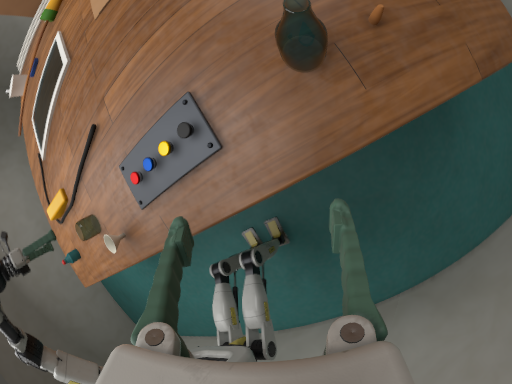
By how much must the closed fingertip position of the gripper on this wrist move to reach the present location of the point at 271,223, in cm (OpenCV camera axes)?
(10.7, 19.3, 121.7)

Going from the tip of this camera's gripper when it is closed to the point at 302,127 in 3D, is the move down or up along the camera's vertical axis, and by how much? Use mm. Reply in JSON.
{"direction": "up", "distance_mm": 186}

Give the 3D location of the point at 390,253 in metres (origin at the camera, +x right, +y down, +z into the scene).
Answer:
(1.034, 0.473, 1.241)

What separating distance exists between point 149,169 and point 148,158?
35mm

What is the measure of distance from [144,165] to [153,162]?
3.7 cm

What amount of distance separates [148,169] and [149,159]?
0.108ft

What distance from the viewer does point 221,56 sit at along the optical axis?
45.2 cm

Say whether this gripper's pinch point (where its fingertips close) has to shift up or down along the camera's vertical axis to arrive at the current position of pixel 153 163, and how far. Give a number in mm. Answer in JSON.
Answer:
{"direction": "up", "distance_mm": 118}

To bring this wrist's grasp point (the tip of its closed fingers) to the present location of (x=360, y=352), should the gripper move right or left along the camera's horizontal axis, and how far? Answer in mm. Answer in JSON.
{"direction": "right", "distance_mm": 27}

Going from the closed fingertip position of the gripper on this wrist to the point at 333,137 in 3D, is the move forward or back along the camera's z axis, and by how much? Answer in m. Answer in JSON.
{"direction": "forward", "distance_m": 0.272}

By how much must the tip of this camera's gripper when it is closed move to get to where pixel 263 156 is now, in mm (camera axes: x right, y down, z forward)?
(17, -120, 331)

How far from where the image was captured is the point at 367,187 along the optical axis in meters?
1.170

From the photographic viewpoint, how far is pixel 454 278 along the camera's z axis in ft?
3.163

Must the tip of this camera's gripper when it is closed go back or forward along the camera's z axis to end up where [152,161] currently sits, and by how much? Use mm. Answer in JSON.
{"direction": "forward", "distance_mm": 385}

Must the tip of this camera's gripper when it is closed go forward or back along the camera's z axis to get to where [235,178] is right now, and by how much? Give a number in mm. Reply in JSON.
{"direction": "forward", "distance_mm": 369}

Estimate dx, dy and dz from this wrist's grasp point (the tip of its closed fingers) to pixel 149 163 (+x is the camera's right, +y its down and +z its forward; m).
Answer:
(-0.335, -0.118, 0.383)

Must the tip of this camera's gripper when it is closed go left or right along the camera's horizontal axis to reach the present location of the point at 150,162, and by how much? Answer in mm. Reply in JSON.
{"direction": "left", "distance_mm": 330}

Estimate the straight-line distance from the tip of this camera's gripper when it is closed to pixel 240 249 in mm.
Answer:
1459

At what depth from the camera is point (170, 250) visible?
0.128 metres

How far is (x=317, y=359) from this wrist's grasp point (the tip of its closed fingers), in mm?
136
